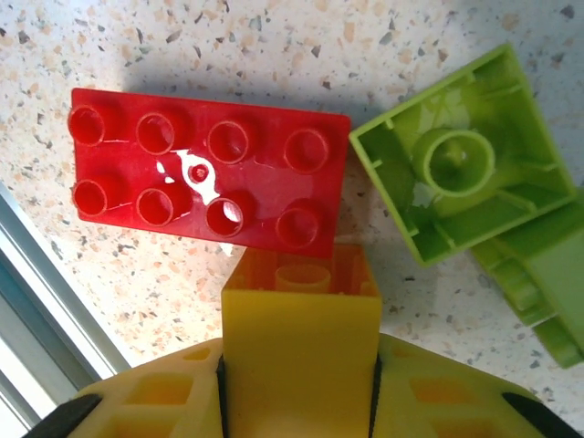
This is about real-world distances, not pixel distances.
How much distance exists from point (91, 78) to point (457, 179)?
98 mm

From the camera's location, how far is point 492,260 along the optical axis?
74 millimetres

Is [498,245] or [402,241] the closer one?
[498,245]

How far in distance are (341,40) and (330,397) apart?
3.19 inches

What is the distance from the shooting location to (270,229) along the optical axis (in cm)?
7.9

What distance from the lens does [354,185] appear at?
94mm

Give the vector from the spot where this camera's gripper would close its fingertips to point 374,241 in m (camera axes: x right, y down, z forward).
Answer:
(0.021, -0.030, 0.004)

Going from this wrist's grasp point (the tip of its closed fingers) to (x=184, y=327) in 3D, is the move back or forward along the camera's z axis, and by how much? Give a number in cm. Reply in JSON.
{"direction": "forward", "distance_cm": 2.1}

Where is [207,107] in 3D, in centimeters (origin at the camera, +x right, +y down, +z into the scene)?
(-1.8, -2.5, 7.6)

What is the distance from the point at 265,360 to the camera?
73 millimetres

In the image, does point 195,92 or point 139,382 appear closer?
point 139,382

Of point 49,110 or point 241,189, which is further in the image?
point 49,110

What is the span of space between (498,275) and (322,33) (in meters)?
0.07

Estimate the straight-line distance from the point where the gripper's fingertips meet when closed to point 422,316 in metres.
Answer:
0.04

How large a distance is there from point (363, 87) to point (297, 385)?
70 mm

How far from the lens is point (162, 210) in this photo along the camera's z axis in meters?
0.08

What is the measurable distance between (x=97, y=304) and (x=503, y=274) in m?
0.12

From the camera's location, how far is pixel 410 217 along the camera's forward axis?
8.4 centimetres

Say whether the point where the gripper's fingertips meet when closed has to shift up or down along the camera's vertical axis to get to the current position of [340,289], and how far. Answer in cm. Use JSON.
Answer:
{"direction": "up", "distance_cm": 2.0}

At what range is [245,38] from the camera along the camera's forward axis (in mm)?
89

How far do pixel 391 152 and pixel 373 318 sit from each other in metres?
0.04

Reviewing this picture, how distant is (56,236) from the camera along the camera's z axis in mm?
113

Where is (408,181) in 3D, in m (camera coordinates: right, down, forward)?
(0.027, -0.010, 0.082)

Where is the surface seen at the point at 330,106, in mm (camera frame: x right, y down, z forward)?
(9, -29, 90)

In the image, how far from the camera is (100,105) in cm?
7.8
